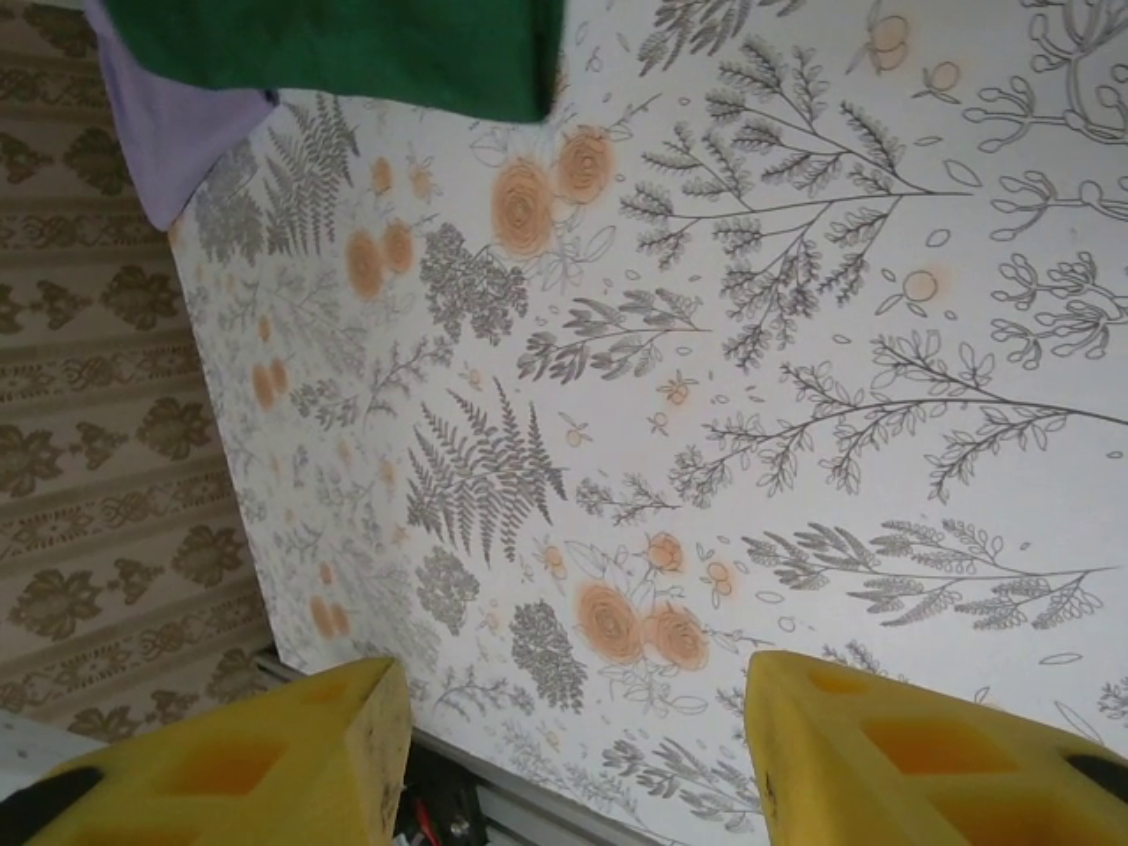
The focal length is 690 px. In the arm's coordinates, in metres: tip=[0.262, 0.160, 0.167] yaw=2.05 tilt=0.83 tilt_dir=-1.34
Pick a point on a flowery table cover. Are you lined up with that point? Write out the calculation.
Flowery table cover: pixel (707, 369)
Spot straight below the gripper: (962, 447)
Gap right in the picture ≈ -0.087 m
Gap up in the picture ≈ 0.013 m
Picture right, in the arm's axes = (cos(yaw), sin(yaw)) = (cos(2.05), sin(2.05)) = (-0.461, 0.887)
Picture up, in the arm's axes = (-sin(yaw), cos(yaw)) = (-0.887, -0.461)
Move = gap right × picture right + gap up × picture up = -0.087 × (-0.461, 0.887) + 0.013 × (-0.887, -0.461) = (0.029, -0.083) m
Goal = tip + move = (0.262, 0.160) + (0.029, -0.083) = (0.291, 0.077) m
Length of the move = √(0.029² + (-0.083)²) = 0.088 m
Lined up (within 0.02 m)? 0.088 ≥ 0.02, so no
